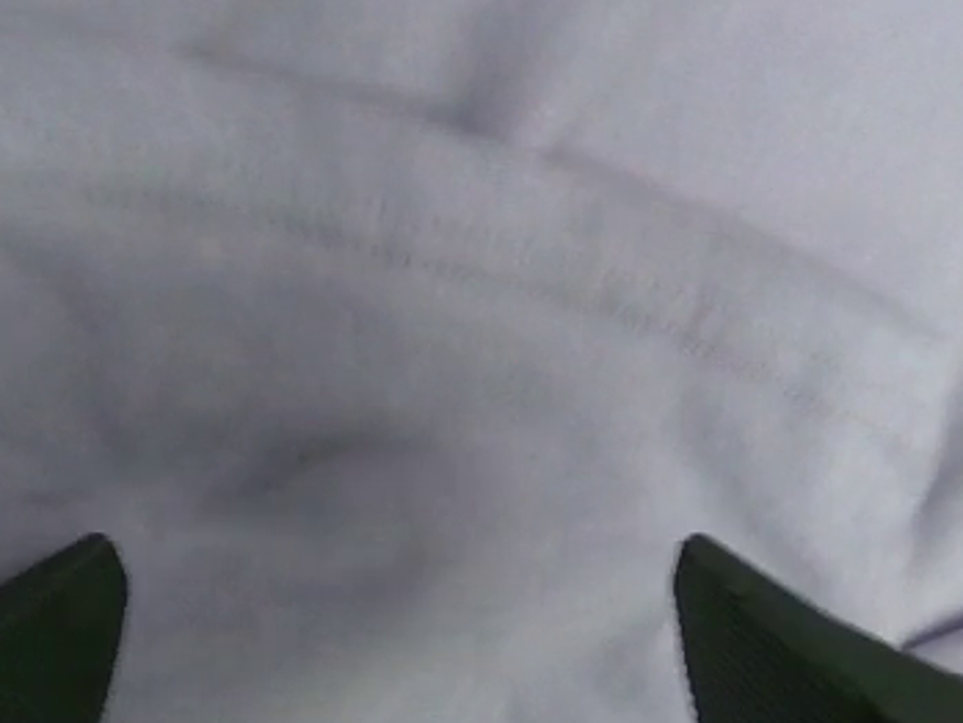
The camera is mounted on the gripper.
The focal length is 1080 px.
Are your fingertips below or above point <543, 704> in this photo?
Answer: Above
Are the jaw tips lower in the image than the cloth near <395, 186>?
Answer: Yes
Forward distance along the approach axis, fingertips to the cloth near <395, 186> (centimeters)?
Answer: ~4.7 cm
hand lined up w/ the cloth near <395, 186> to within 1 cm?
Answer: No
